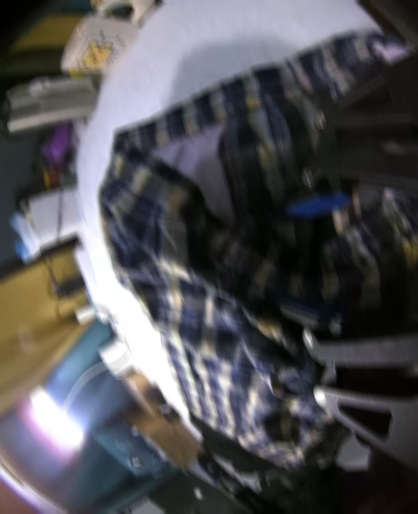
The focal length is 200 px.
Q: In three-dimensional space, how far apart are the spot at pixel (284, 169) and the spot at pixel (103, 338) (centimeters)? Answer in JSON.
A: {"value_cm": 55.9}
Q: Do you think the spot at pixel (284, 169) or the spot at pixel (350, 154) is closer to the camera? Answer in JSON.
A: {"value": "spot at pixel (350, 154)"}
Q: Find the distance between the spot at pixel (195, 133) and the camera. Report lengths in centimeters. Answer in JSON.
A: {"value_cm": 12.1}
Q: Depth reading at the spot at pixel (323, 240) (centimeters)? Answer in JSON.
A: {"value_cm": 10.6}
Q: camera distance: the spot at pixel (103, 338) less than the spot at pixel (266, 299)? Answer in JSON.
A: {"value": false}
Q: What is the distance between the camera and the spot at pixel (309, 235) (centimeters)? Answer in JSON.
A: {"value_cm": 11.0}
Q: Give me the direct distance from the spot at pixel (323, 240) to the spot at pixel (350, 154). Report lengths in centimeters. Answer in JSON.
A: {"value_cm": 6.6}
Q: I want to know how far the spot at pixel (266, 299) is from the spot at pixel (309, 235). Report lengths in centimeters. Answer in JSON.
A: {"value_cm": 4.6}
